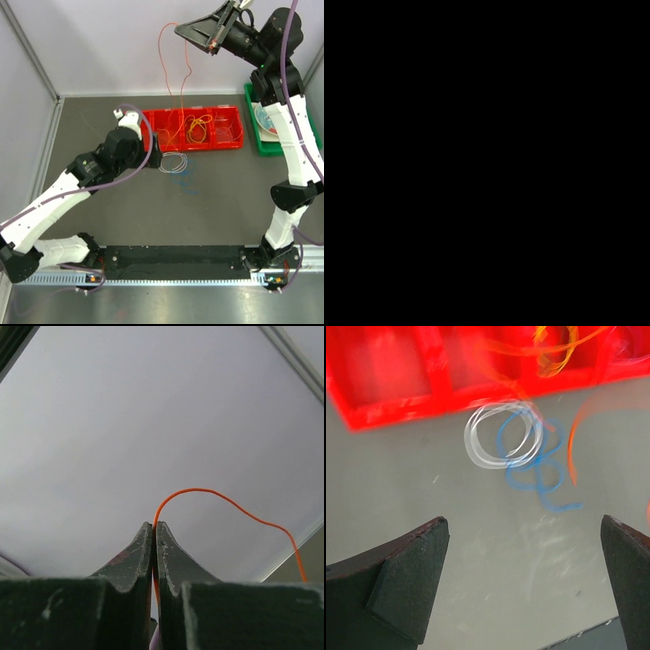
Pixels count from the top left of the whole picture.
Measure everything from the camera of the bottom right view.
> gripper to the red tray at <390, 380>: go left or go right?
Should be left.
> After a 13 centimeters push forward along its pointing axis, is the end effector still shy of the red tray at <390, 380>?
Yes
